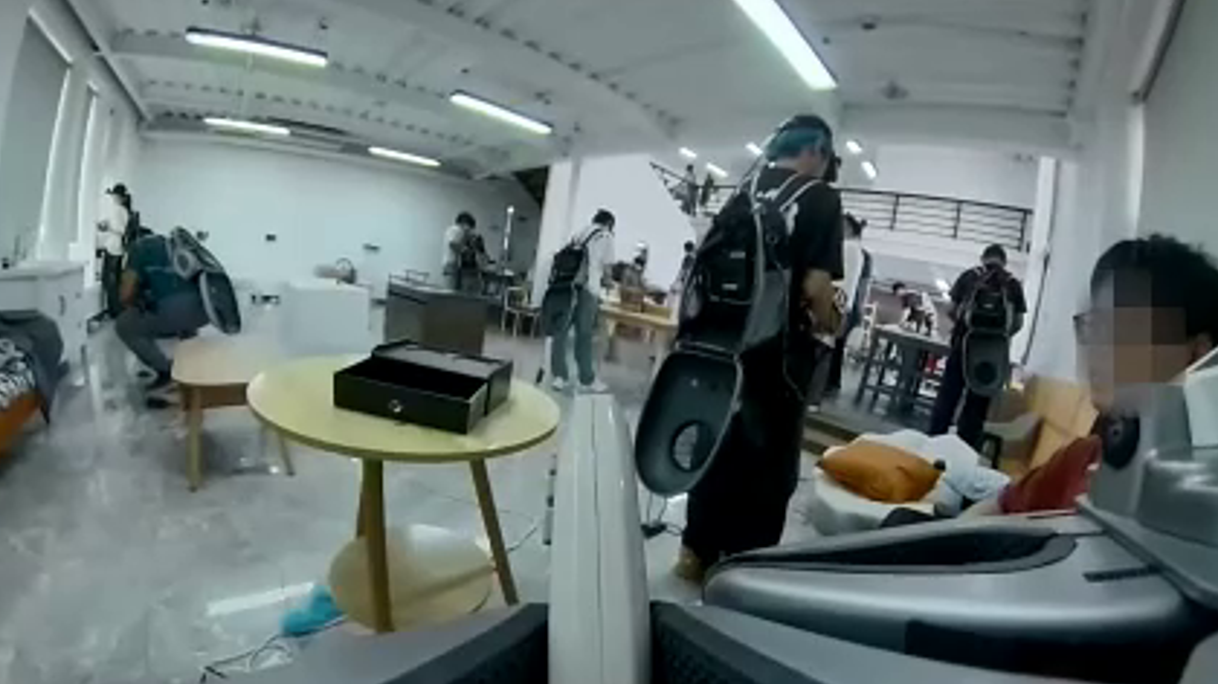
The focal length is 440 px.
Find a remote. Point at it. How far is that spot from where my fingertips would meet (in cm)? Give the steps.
Where the fingertips would meet: pixel (629, 602), depth ≈ 11.0 cm
Remote: pixel (601, 589), depth ≈ 8.9 cm
Ahead = object depth - fingertip depth = 8.9 - 11.0 = -2.1 cm
Right of the fingertips ≈ -0.7 cm
Down from the fingertips ≈ -1.3 cm
Straight-line distance = sqrt(ahead^2 + right^2 + down^2) = sqrt((-2.1)^2 + (-0.7)^2 + (-1.3)^2) = 2.6 cm
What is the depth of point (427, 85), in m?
4.19
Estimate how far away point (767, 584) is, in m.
0.10
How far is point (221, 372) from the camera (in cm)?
155.1
